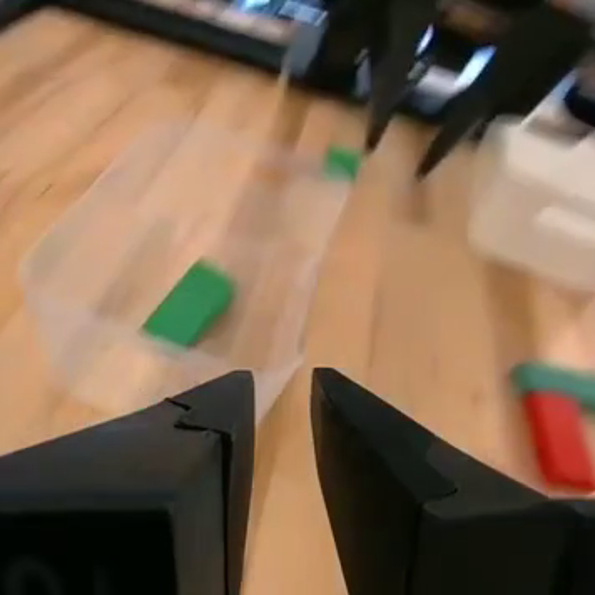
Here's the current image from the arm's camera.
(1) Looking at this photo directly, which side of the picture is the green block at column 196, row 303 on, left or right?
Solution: Left
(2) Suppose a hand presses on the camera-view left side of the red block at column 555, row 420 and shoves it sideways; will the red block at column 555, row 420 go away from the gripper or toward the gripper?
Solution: Away from the gripper
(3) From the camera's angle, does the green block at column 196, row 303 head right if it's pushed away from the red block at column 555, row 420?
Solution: No
